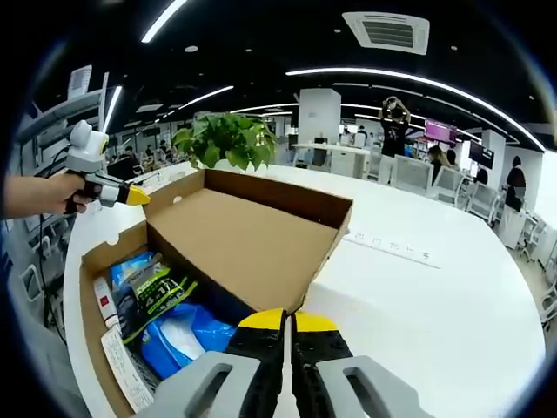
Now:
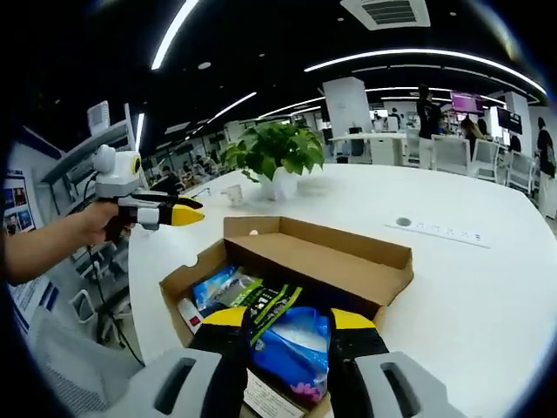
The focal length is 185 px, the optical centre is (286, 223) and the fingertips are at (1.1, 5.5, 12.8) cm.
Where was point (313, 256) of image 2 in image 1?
[217, 243]
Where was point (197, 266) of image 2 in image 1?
[117, 245]
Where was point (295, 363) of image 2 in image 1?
[172, 364]
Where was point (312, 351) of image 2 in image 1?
[181, 354]
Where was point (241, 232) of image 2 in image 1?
[160, 206]
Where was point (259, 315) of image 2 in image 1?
[153, 305]
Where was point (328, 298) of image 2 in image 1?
[219, 299]
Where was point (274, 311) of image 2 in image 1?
[167, 303]
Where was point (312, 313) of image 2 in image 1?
[193, 313]
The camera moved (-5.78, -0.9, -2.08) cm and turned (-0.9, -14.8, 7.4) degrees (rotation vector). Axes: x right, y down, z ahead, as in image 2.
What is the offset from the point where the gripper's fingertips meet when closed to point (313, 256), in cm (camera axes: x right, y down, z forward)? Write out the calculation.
Match in image 1: (217, 243)
Lens distortion: too large to triangulate
Depth: about 28.6 cm
Right of the camera: about 4.3 cm
Down from the camera: about 5.2 cm
From the fingertips = (right, down, depth) - fingertips = (4.3, 5.2, 28.6) - (1.1, 5.5, 12.8) = (3.2, -0.3, 15.8) cm
Between the fingers? no
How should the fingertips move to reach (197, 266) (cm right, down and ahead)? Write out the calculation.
Match in image 1: (117, 245)
Lens distortion: too large to triangulate
Depth: about 29.5 cm
Right of the camera: about -15.9 cm
Down from the camera: about 7.7 cm
From the fingertips = (right, down, depth) - fingertips = (-15.9, 7.7, 29.5) - (1.1, 5.5, 12.8) = (-17.0, 2.2, 16.7) cm
Between the fingers? no
